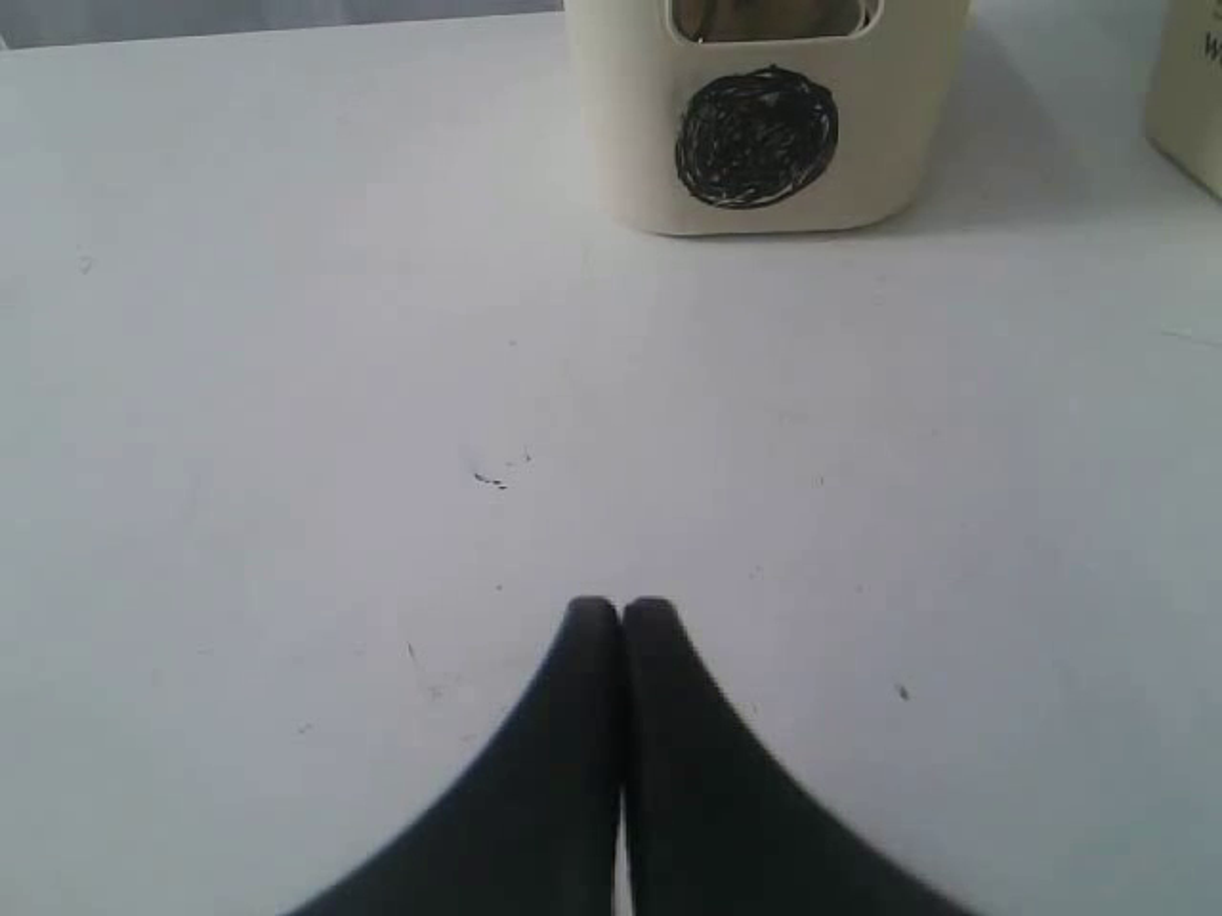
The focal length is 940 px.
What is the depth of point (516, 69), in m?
0.548
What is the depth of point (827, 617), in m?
0.257
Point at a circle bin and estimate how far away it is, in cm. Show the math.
Position in the image: (764, 191)
Opposite edges: (585, 117), (938, 117)
Apparent span = 938 − 585 = 353 px
Actual span ≈ 13.8 cm
Depth = focal length × actual span ÷ apparent span = 940 × 13.8 ÷ 353 = 36.7 cm
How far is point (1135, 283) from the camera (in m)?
0.369
